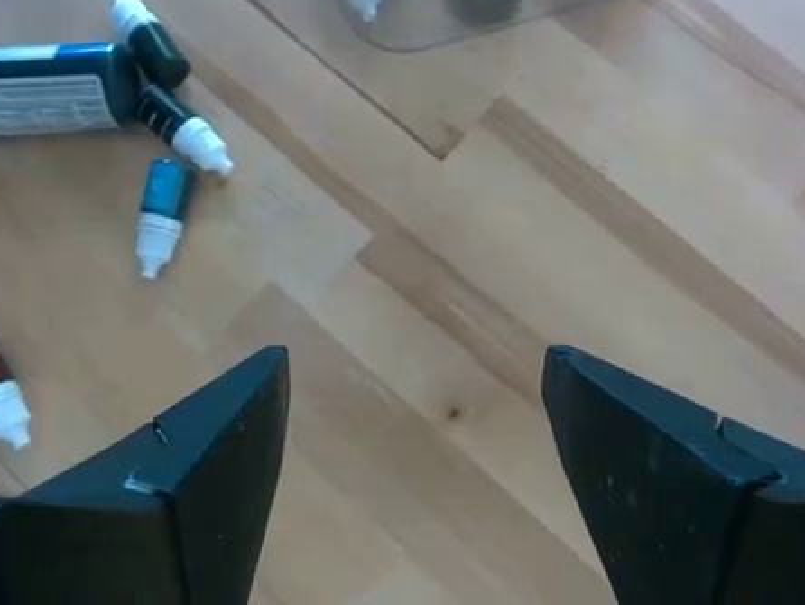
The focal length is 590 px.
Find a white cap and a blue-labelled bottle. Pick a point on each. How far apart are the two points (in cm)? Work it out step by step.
White cap: pixel (157, 228), depth ≈ 23.8 cm
Blue-labelled bottle: pixel (29, 89), depth ≈ 23.0 cm
Offset in the image plane ≈ 7.3 cm
Depth offset = 23.8 - 23.0 = 0.8 cm
Distance = sqrt(offset in the image plane^2 + depth offset^2) = sqrt(7.3^2 + 0.8^2) = 7.3 cm
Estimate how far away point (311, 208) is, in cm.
25.5
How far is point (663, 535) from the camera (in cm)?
7.1
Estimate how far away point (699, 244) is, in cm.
25.3
